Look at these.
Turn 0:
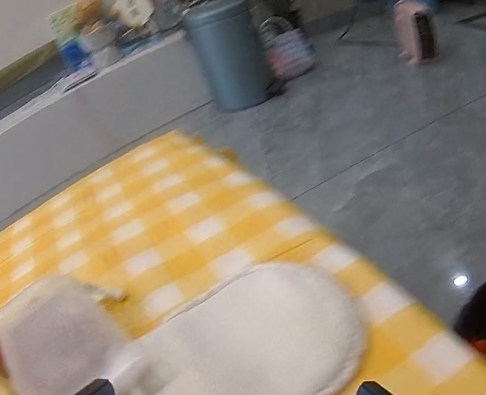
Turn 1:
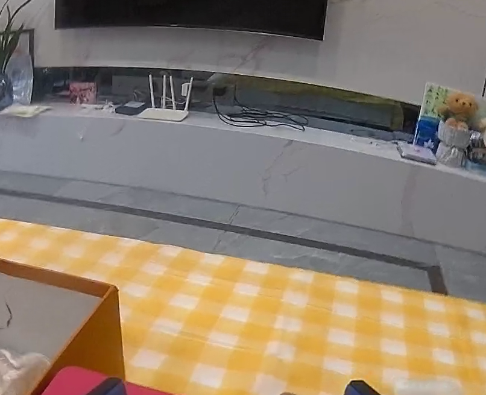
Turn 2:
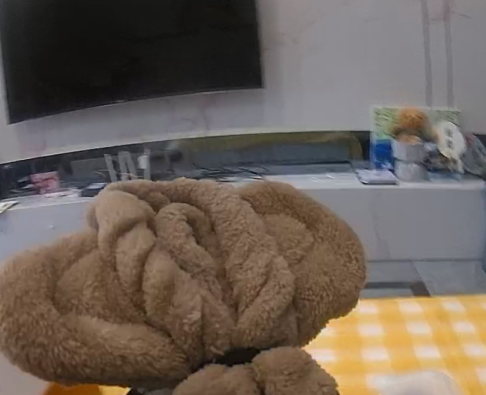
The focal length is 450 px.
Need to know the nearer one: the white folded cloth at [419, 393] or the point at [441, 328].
The white folded cloth at [419, 393]
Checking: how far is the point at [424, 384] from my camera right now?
33.2 cm
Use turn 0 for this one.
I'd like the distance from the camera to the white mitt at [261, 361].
24.3 cm
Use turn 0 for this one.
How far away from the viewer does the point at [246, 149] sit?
132.8 cm
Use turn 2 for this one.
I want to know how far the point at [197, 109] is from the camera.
185.2 cm
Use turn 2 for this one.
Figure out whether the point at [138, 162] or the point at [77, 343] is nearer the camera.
The point at [77, 343]
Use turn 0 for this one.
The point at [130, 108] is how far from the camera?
159.9 cm
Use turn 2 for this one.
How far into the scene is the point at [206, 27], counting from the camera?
167.2 cm
